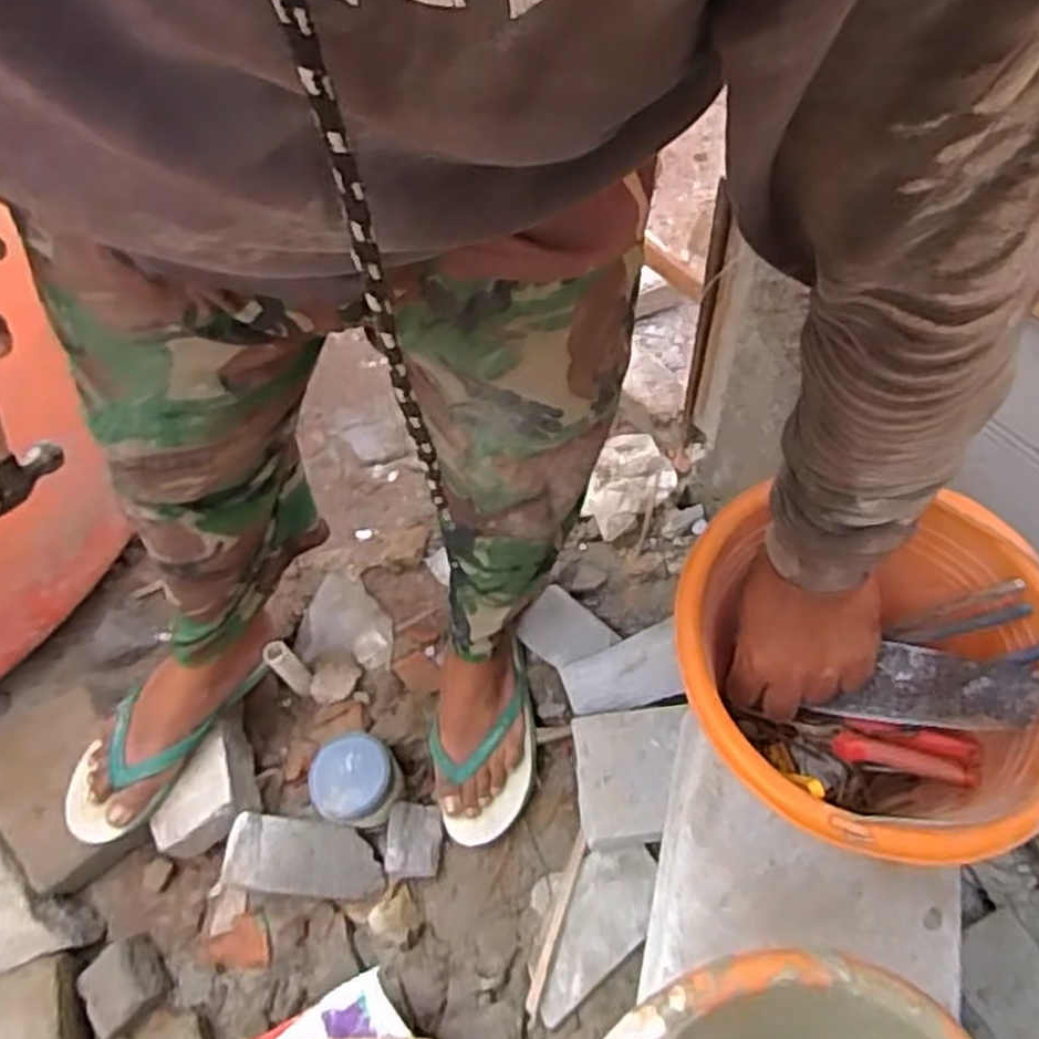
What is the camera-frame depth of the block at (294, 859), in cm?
103.2
